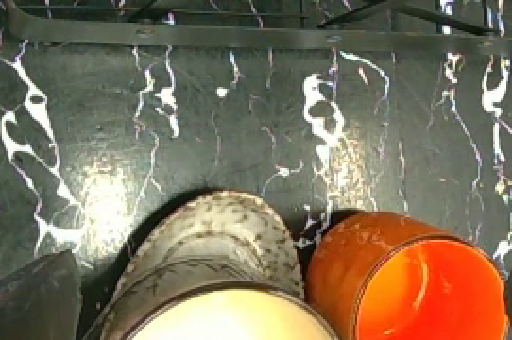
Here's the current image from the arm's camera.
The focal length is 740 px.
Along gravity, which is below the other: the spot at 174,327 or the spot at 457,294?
The spot at 174,327 is lower.

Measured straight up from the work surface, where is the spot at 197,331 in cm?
It's 2.9 cm up.

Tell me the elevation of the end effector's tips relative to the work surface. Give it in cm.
I'd estimate 25.3 cm.

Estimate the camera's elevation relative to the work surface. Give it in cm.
It's 38.9 cm up.

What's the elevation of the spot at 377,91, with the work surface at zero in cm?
Its height is 0.0 cm.

